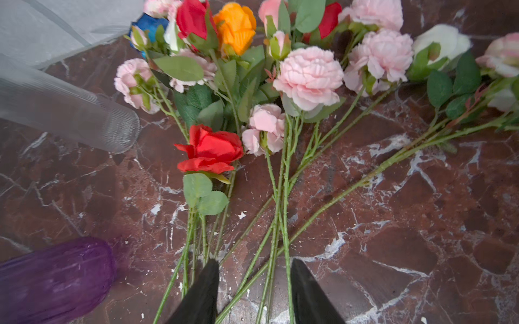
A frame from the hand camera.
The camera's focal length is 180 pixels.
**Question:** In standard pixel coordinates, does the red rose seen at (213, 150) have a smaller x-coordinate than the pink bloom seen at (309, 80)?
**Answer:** yes

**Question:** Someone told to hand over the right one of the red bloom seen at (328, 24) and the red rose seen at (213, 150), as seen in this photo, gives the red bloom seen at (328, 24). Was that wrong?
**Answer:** no

